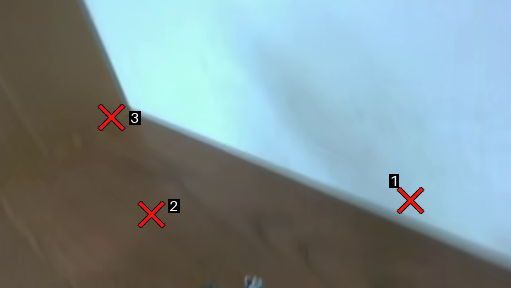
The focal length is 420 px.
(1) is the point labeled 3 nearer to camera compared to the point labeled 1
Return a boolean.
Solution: false
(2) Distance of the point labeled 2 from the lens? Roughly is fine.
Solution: approx. 67 cm
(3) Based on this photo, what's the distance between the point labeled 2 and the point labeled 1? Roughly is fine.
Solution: approx. 39 cm
